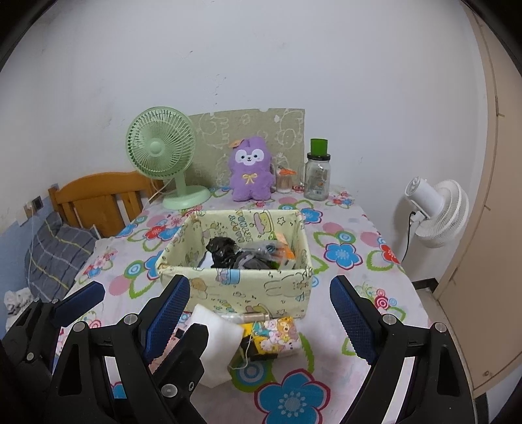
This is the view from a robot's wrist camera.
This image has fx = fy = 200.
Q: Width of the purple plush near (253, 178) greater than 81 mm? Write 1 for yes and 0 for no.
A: 1
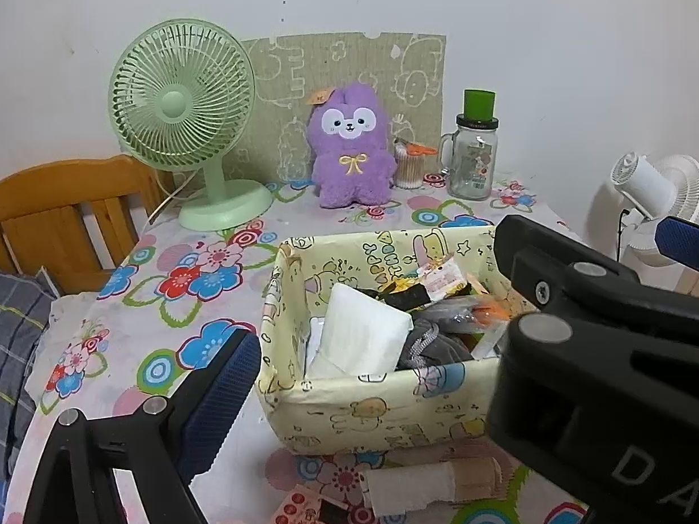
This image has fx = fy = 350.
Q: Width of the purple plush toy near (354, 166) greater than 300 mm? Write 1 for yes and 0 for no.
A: 0
